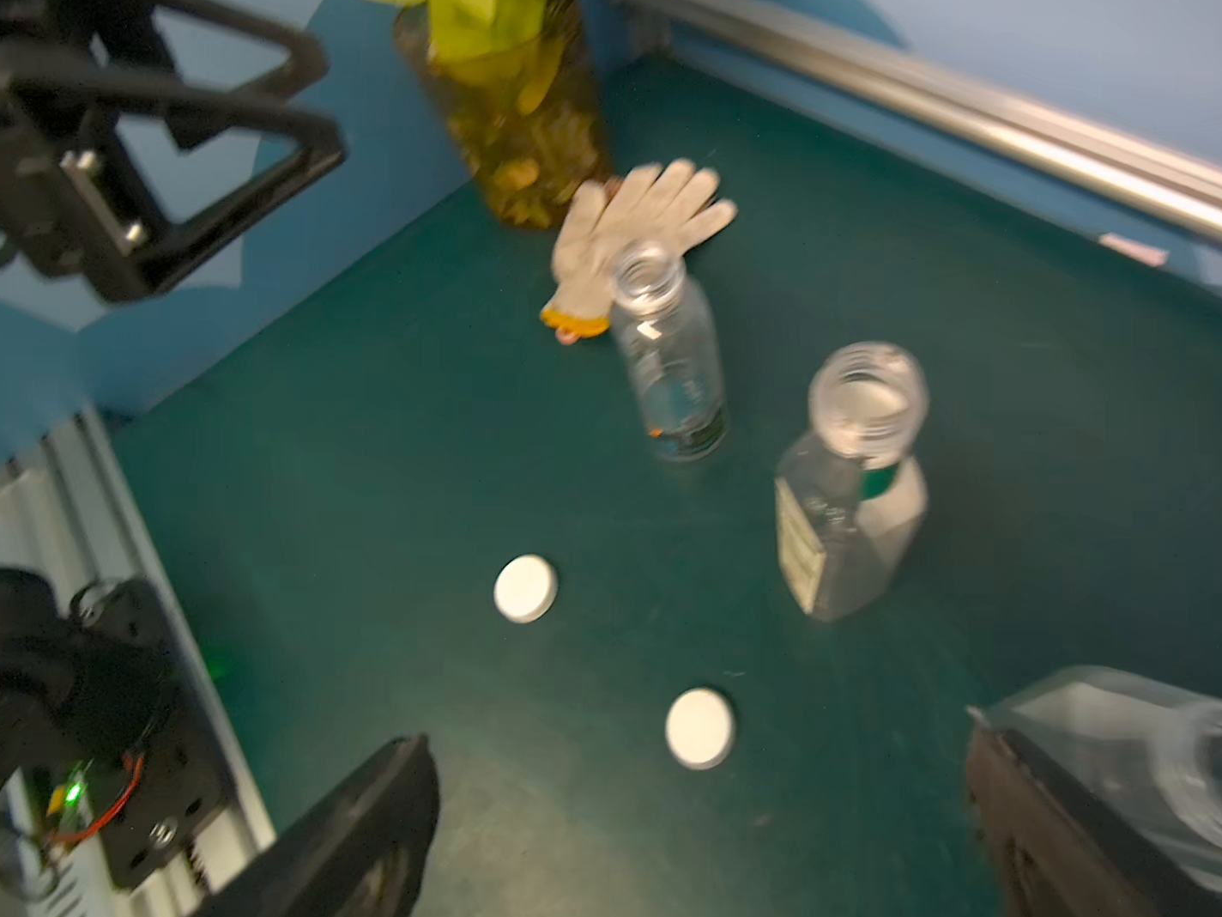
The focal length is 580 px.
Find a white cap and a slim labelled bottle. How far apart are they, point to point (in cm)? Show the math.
White cap: at (523, 592), depth ≈ 40.9 cm
Slim labelled bottle: at (849, 474), depth ≈ 25.4 cm
Offset across the image ≈ 20.8 cm
Depth offset = 40.9 - 25.4 = 15.5 cm
Straight-line distance = √(offset across the image² + depth offset²) = √(20.8² + 15.5²) = 25.9 cm
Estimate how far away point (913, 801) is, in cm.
32.4
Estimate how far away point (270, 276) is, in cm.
58.1
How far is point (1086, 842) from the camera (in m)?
0.07
